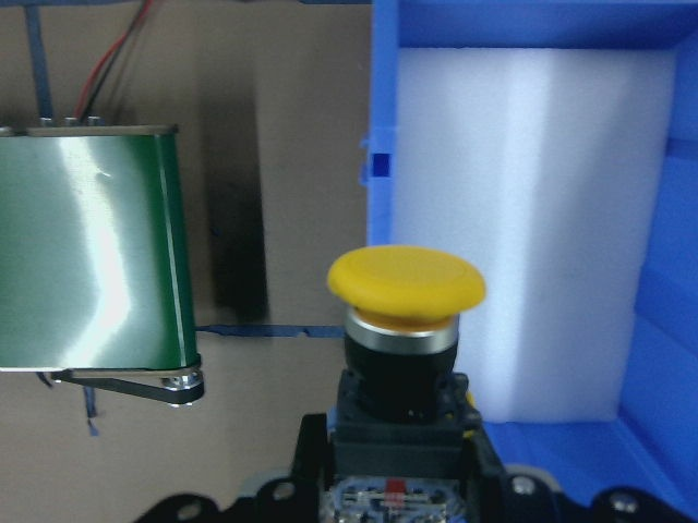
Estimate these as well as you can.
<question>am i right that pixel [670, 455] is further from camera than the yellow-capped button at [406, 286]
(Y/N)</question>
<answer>Y.</answer>
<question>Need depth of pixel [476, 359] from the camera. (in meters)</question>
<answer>0.365 m.</answer>
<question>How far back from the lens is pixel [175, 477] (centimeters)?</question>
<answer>44.7 cm.</answer>
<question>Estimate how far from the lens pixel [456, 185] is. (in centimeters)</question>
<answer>33.0 cm.</answer>
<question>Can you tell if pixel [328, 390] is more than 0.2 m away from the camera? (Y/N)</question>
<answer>Y.</answer>
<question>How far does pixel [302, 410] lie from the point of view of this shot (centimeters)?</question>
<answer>42.2 cm.</answer>
